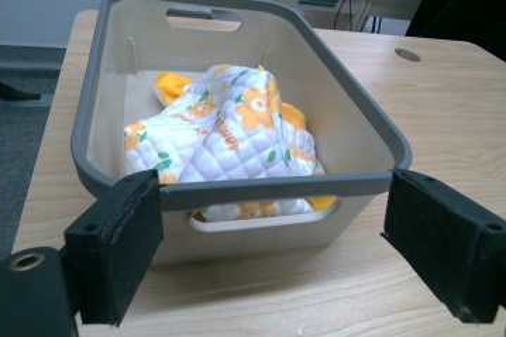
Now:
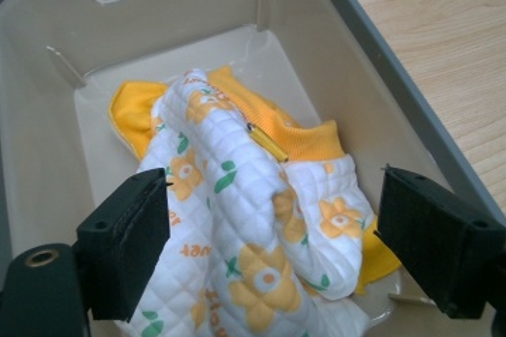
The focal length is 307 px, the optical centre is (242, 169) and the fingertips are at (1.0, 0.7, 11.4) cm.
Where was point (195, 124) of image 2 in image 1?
[220, 73]
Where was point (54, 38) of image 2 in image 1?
[134, 34]
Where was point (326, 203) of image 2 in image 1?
[293, 148]
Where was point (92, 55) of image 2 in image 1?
[148, 57]
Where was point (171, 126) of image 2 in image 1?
[196, 91]
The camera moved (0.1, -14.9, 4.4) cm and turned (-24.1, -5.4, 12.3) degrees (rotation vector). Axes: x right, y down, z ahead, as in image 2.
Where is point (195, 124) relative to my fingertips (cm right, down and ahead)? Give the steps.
Match in image 1: (220, 73)
Lens distortion: small
With the camera's turn undone = (220, 73) rotated by (24.1, 5.4, -12.3) degrees = (206, -93)
Disparity in y = -93 − 124 = -217 px
Pixels from centre = -93 − 169 = -262 px
Depth = (focal length × move down − pixels from centre × move ahead) ÷ disparity = (307 × (-14.9) − (-262) × 4.4) ÷ (-217) = (-4574.3 − (-1152.8)) ÷ (-217) = -3421.5 ÷ (-217) = 15.8 cm
Right of the camera = (x − centre x) × depth ÷ focal length = (195 − 242) × 15.8 ÷ 307 = -2.4 cm
Down from the camera = (y − centre y) × depth ÷ focal length = (124 − 169) × 15.8 ÷ 307 = -2.3 cm
From the fingertips = (right, down, depth) − fingertips = (-2.4, -2.3, 15.8) − (1.0, 0.7, 11.4) = (-3.4, -3.0, 4.4) cm
Between the fingers? no
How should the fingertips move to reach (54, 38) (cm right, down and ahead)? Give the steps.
Match in image 1: (134, 34)
Lens distortion: small
With the camera's turn undone = (134, 34) rotated by (24.1, 5.4, -12.3) degrees = (87, -121)
Disparity in y = -121 − 38 = -159 px
Pixels from centre = -121 − 169 = -290 px
Depth = (focal length × move down − pixels from centre × move ahead) ÷ disparity = (307 × (-14.9) − (-290) × 4.4) ÷ (-159) = (-4574.3 − (-1276)) ÷ (-159) = -3298.3 ÷ (-159) = 20.7 cm
Right of the camera ≈ -12.9 cm
Down from the camera ≈ -8.9 cm
From the fingertips = (right, down, depth) − fingertips = (-12.9, -8.9, 20.7) − (1.0, 0.7, 11.4) = (-13.9, -9.6, 9.3) cm
Between the fingers? no
